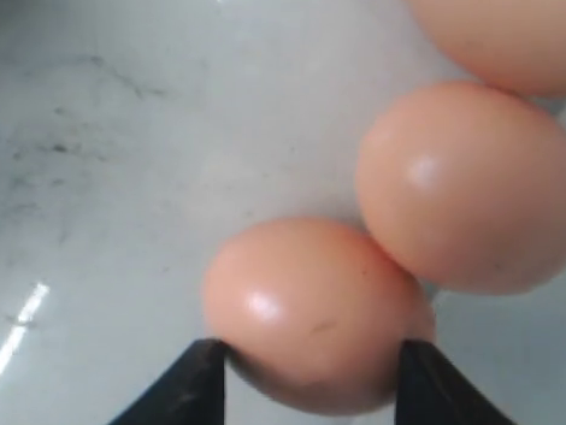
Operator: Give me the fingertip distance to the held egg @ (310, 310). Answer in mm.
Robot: I estimate 17 millimetres.
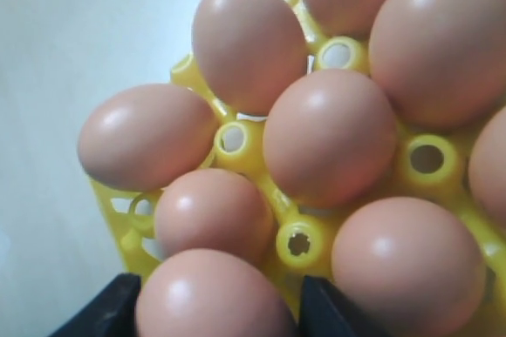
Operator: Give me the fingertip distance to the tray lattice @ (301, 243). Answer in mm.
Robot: I estimate 40 millimetres.
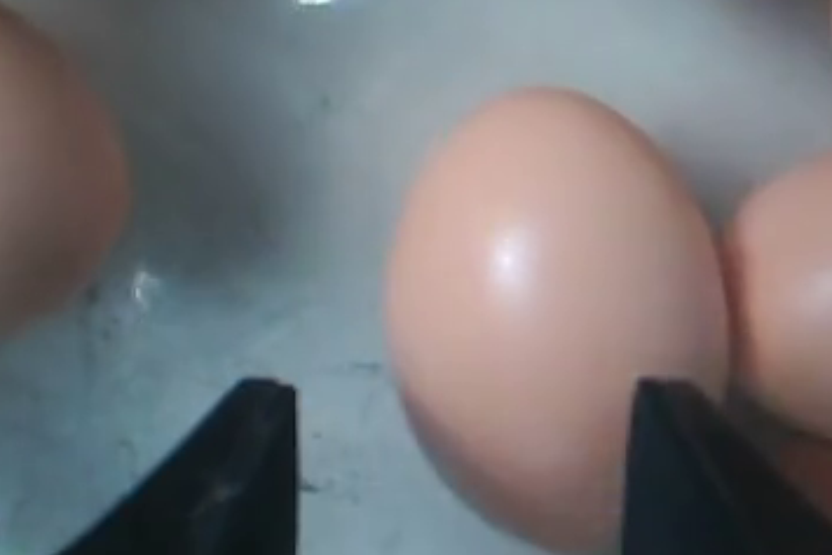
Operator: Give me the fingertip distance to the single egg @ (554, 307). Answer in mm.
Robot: I estimate 18 millimetres.
